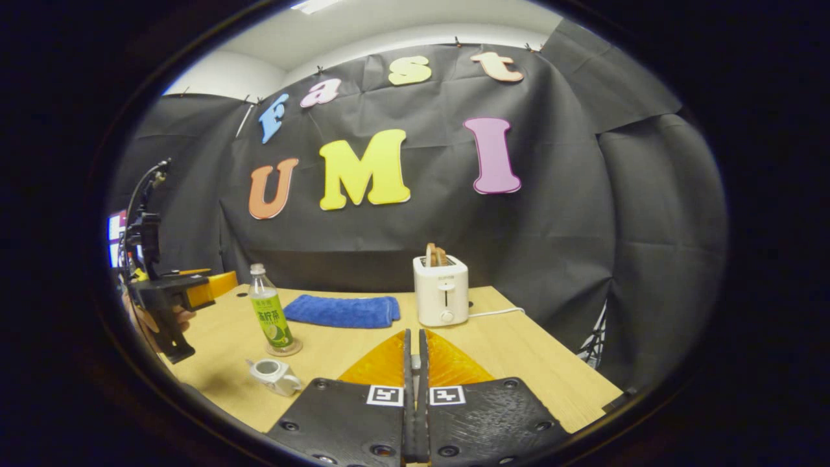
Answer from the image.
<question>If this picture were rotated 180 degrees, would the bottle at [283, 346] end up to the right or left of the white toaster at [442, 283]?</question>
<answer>right</answer>
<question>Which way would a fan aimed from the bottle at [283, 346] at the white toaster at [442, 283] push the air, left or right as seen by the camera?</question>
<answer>right</answer>
